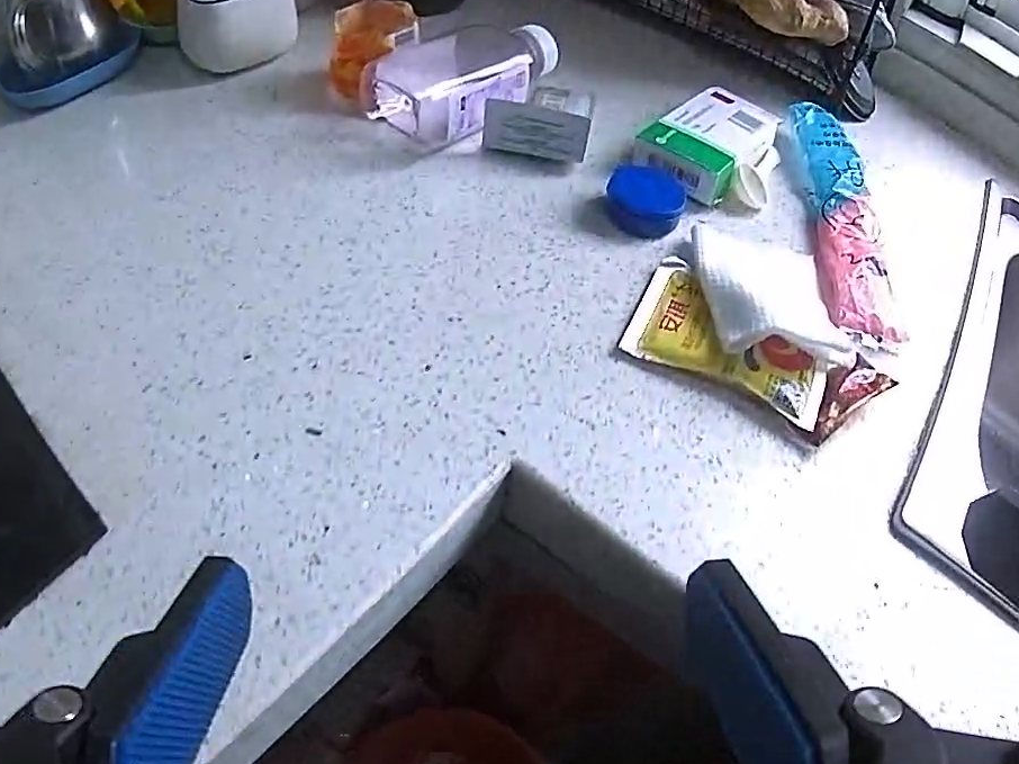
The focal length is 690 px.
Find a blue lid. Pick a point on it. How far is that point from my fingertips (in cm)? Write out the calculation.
Where the fingertips would meet: at (459, 556), depth ≈ 13.1 cm
Blue lid: at (647, 199), depth ≈ 36.5 cm
Ahead = object depth - fingertip depth = 36.5 - 13.1 = 23.4 cm
Right of the fingertips ≈ 10.4 cm
Down from the fingertips ≈ -13.3 cm
Straight-line distance = √(ahead² + right² + down²) = √(23.4² + 10.4² + (-13.3)²) = 28.9 cm
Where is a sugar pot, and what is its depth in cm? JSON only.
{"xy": [236, 14], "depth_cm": 43.2}
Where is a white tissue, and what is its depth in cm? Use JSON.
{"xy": [763, 300], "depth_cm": 31.0}
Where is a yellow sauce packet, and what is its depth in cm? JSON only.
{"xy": [723, 345], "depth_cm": 31.0}
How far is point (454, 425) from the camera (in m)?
0.296
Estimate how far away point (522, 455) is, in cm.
28.8
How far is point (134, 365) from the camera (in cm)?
30.8
